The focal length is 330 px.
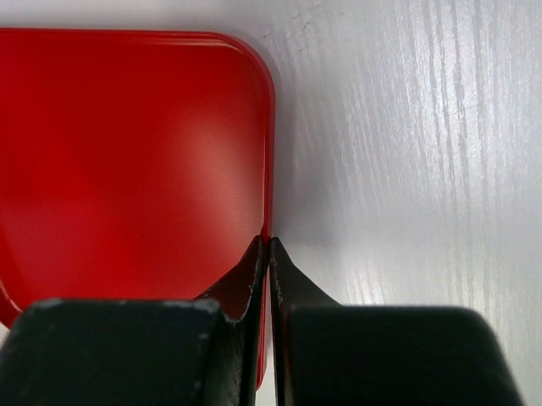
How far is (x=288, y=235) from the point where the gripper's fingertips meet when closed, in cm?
1.1

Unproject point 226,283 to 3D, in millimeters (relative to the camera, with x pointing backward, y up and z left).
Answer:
(-91, -22, 13)

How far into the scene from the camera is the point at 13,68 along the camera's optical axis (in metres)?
0.138

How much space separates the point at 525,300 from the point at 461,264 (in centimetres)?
3.3

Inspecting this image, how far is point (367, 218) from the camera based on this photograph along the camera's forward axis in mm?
140

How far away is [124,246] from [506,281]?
0.580ft

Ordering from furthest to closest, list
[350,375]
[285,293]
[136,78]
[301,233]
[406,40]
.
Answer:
[301,233] → [136,78] → [406,40] → [285,293] → [350,375]

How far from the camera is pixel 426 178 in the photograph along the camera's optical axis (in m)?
0.128

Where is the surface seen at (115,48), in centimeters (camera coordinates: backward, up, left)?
(-12.7, 6.0, 6.1)

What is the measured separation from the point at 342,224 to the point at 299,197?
22 millimetres

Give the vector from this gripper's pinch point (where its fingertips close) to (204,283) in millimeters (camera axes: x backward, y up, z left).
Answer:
(-19, -23, 32)

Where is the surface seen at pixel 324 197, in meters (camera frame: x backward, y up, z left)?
(-0.140, 0.002, -0.022)

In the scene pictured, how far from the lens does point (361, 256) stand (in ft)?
0.492

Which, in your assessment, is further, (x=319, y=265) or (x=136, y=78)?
(x=319, y=265)

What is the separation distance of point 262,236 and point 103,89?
90 mm

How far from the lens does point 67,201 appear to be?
0.161 meters

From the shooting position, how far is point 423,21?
10.5 cm

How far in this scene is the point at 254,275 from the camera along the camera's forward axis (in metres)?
0.098

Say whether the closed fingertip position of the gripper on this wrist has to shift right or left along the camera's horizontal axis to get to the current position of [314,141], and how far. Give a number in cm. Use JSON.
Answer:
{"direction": "right", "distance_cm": 1.9}

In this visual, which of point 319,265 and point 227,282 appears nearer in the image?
point 227,282

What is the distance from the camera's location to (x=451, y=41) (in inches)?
4.15

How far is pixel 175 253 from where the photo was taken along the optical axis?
163mm

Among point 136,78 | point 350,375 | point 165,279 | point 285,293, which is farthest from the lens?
point 165,279

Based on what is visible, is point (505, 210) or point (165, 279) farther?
point (165, 279)

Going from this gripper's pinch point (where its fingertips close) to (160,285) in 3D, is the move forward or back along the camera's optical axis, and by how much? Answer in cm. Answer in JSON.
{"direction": "forward", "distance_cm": 2.4}

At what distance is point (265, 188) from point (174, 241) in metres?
0.055

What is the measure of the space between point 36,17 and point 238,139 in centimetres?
9.4
